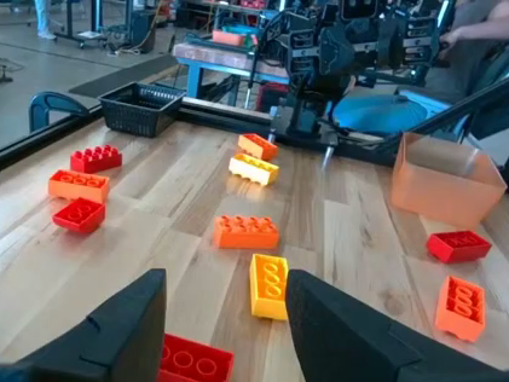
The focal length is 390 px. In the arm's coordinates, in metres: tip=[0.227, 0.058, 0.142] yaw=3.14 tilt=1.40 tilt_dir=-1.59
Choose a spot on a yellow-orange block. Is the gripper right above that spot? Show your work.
Yellow-orange block: at (269, 272)
Going straight down, the gripper lands: below the picture
Gap right in the picture: about 0.071 m
Gap up in the picture: about 0.200 m
Picture right, in the arm's axes = (cos(yaw), sin(yaw)) = (cos(3.14), sin(3.14)) = (-1.000, 0.002)
Picture up, in the arm's axes = (-sin(yaw), cos(yaw)) = (-0.002, -1.000)
Move = gap right * picture right + gap up * picture up = 0.071 * (-1.000, 0.002) + 0.200 * (-0.002, -1.000) = (-0.071, -0.200) m
Target = tip + move = (0.227, 0.058) + (-0.071, -0.200) = (0.156, -0.142) m
Length of the move = sqrt((-0.071)^2 + (-0.200)^2) = 0.212 m
Lined up (within 0.02 m)? 0.212 >= 0.02, so no
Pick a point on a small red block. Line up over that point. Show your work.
Small red block: at (80, 216)
Going straight down, the gripper lands: below the picture
Gap right in the picture: about -0.112 m
Gap up in the picture: about 0.257 m
Picture right, in the arm's axes = (cos(yaw), sin(yaw)) = (cos(3.14), sin(3.14)) = (-1.000, 0.002)
Picture up, in the arm's axes = (-sin(yaw), cos(yaw)) = (-0.002, -1.000)
Move = gap right * picture right + gap up * picture up = -0.112 * (-1.000, 0.002) + 0.257 * (-0.002, -1.000) = (0.111, -0.257) m
Target = tip + move = (0.227, 0.058) + (0.111, -0.257) = (0.338, -0.199) m
Length of the move = sqrt(0.111^2 + (-0.257)^2) = 0.280 m
Lined up before moving (within 0.02 m)? 0.280 >= 0.02, so no
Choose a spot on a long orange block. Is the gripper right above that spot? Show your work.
Long orange block: at (462, 295)
Going straight down, the gripper lands: below the picture
Gap right in the picture: about 0.257 m
Gap up in the picture: about 0.196 m
Picture right, in the arm's axes = (cos(yaw), sin(yaw)) = (cos(3.14), sin(3.14)) = (-1.000, 0.002)
Picture up, in the arm's axes = (-sin(yaw), cos(yaw)) = (-0.002, -1.000)
Move = gap right * picture right + gap up * picture up = 0.257 * (-1.000, 0.002) + 0.196 * (-0.002, -1.000) = (-0.257, -0.195) m
Target = tip + move = (0.227, 0.058) + (-0.257, -0.195) = (-0.030, -0.137) m
Length of the move = sqrt((-0.257)^2 + (-0.195)^2) = 0.323 m
Lined up (within 0.02 m)? 0.323 >= 0.02, so no
